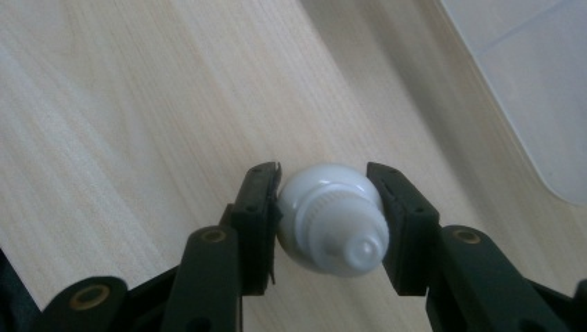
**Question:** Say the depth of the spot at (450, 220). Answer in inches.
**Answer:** 5.4 inches

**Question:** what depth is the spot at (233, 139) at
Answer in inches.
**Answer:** 5.1 inches

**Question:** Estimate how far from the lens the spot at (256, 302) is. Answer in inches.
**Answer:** 5.1 inches

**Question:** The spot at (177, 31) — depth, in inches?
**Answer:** 5.0 inches

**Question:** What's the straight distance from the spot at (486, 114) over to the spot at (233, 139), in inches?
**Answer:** 4.6 inches

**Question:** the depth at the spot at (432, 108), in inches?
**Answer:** 5.4 inches

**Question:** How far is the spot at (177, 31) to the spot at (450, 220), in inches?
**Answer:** 5.8 inches

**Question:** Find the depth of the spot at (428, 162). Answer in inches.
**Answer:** 5.3 inches

